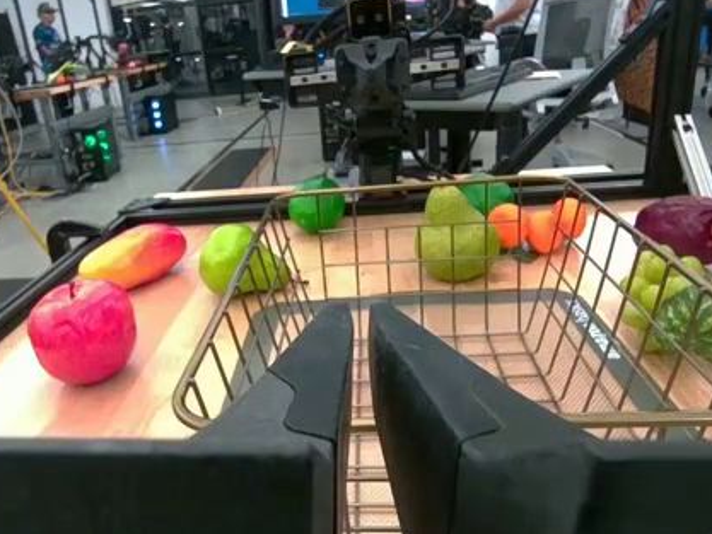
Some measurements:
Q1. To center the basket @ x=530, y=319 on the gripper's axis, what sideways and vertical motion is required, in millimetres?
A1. right by 170 mm / down by 161 mm

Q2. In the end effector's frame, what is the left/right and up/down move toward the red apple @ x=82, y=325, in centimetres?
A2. left by 17.4 cm / down by 13.9 cm

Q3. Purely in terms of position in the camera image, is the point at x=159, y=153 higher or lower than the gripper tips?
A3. higher

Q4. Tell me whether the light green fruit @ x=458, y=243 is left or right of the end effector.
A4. right

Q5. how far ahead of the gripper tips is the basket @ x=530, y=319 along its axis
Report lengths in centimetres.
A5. 30.5 cm

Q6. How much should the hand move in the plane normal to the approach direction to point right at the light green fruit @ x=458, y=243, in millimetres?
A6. right by 128 mm / down by 124 mm

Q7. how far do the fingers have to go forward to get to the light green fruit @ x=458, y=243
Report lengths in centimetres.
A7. 38.5 cm

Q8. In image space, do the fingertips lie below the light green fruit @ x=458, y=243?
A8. yes

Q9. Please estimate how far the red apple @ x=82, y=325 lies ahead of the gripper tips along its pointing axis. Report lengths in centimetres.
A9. 25.5 cm

